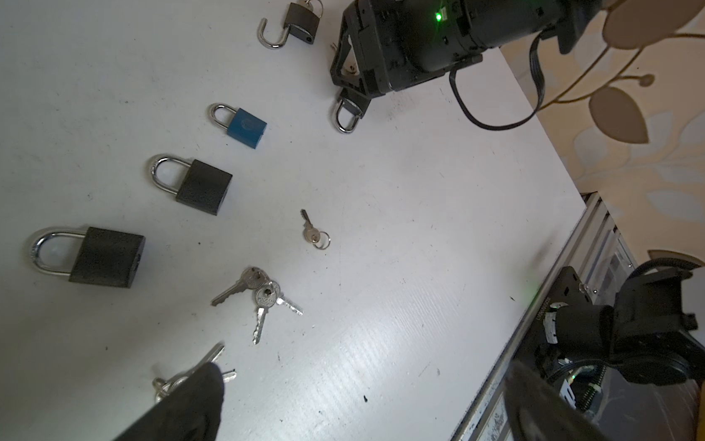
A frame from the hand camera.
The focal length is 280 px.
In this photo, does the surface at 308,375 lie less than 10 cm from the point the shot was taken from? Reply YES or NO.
NO
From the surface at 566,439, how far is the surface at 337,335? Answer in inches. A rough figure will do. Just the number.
8
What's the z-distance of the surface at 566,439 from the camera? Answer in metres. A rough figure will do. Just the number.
0.06
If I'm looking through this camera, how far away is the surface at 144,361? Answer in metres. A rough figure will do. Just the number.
0.18
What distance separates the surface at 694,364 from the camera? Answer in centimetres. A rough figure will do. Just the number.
22
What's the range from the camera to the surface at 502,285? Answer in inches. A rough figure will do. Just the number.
13
